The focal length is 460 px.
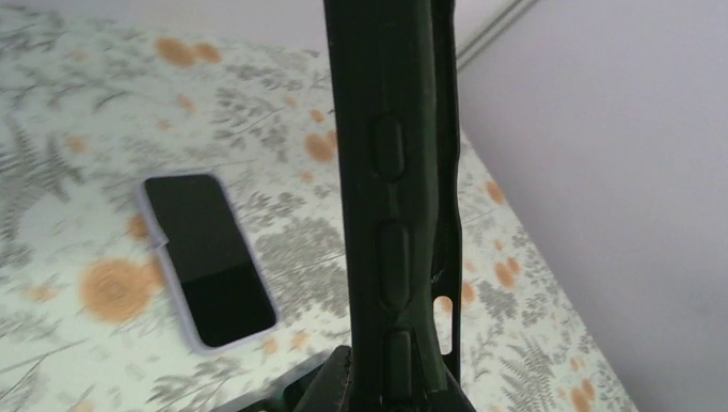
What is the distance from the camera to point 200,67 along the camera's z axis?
0.490 meters

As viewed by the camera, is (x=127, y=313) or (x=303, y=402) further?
(x=127, y=313)

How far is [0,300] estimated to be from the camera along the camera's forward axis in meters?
0.279

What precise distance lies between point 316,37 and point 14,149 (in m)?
0.395

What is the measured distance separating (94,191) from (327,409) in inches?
13.67

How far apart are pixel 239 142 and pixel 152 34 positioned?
0.463ft

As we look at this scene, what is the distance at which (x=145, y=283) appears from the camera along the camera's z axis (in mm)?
338

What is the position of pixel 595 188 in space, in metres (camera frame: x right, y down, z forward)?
(0.388, -0.030, 0.761)

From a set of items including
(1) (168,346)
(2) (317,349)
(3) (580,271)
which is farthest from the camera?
(3) (580,271)

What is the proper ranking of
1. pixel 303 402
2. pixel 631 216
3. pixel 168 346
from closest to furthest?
pixel 303 402 < pixel 168 346 < pixel 631 216

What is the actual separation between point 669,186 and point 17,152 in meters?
0.805

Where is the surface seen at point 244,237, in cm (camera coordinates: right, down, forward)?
(-10.1, 2.7, 39.8)

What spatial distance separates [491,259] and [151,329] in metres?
0.474

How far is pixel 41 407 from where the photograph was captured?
0.265 m

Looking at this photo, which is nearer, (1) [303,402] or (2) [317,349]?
(1) [303,402]

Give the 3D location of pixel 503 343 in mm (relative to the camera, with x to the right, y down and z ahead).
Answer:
(175, 172, 574)

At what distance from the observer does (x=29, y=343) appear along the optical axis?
0.907 feet

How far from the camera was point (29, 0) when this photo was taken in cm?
39.3

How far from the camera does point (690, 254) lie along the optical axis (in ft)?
2.268

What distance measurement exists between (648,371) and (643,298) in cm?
12.7

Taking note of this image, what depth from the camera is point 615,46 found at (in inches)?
28.01

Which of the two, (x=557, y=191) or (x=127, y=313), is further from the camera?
(x=557, y=191)

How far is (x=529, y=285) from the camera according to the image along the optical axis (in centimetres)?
69.5
